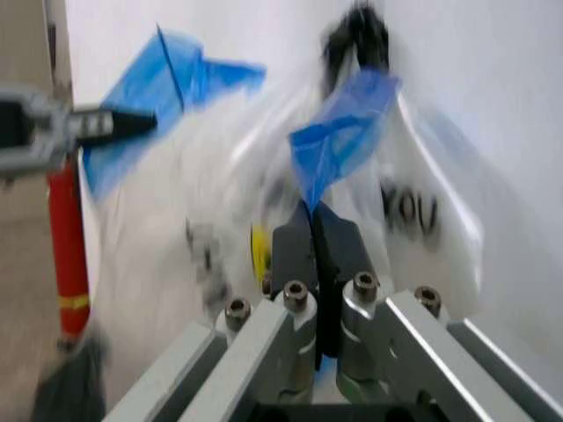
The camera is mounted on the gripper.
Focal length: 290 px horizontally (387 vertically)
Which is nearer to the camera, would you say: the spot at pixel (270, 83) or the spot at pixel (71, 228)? spot at pixel (270, 83)
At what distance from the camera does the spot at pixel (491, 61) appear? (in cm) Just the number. 30
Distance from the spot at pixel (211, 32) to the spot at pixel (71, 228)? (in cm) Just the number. 67
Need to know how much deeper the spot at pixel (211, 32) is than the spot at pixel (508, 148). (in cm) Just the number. 19
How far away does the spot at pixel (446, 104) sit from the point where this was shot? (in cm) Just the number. 33
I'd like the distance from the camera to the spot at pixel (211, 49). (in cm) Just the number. 50
